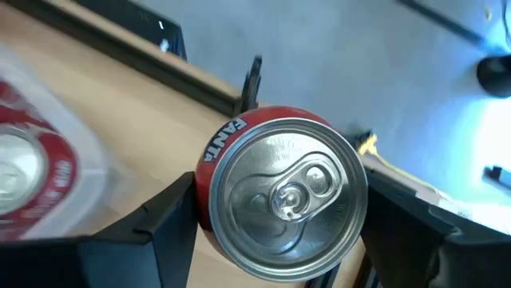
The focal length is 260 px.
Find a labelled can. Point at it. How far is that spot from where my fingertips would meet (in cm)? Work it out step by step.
Where the fingertips would meet: pixel (279, 188), depth: about 10.9 cm
Labelled can: pixel (281, 181), depth: about 8.6 cm
Forward = object depth - fingertip depth = 8.6 - 10.9 = -2.3 cm
Right of the fingertips: about -0.2 cm
Down from the fingertips: about -0.6 cm
Total distance = sqrt(forward^2 + right^2 + down^2) = sqrt((-2.3)^2 + (-0.2)^2 + (-0.6)^2) = 2.4 cm
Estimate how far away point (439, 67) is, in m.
1.337
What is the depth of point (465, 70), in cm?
136.2
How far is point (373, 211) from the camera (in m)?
0.091
